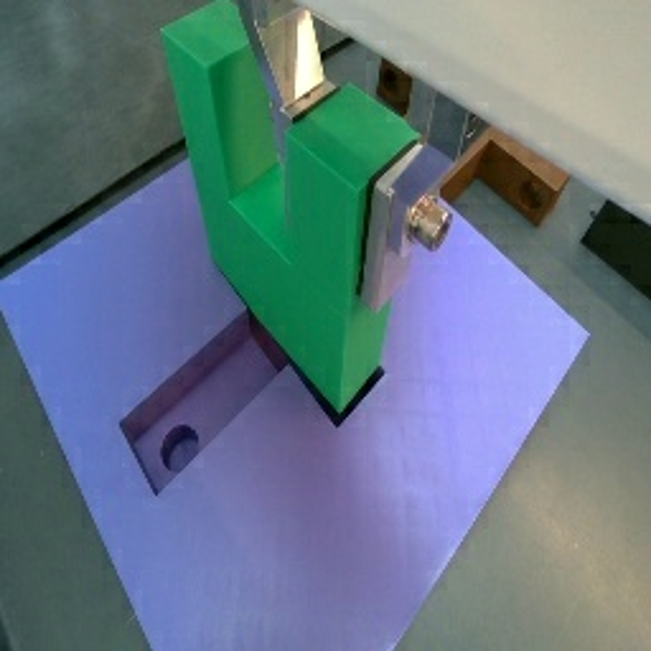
Q: Give me the depth of the point at (476, 240).
(A) 240 millimetres (B) 120 millimetres (C) 60 millimetres (D) 479 millimetres
A: (A)
Q: what is distance of the point at (364, 34) to the camera
(A) 408 millimetres (B) 135 millimetres (C) 235 millimetres (D) 78 millimetres
A: (D)
Q: Is the point at (240, 354) located more distant from the camera compared to the point at (130, 174)?
(A) No (B) Yes
A: (A)
Q: Could you estimate how far the point at (352, 130) is from the camera?
(A) 123 millimetres (B) 61 millimetres
A: (A)
Q: Order the point at (212, 624) and the point at (520, 438) by distance to the camera: which is closest?
(A) the point at (520, 438) (B) the point at (212, 624)
A: (B)
Q: For the log: distance between the point at (476, 240) and the point at (520, 438)?
(A) 37 millimetres (B) 95 millimetres (C) 59 millimetres
A: (B)
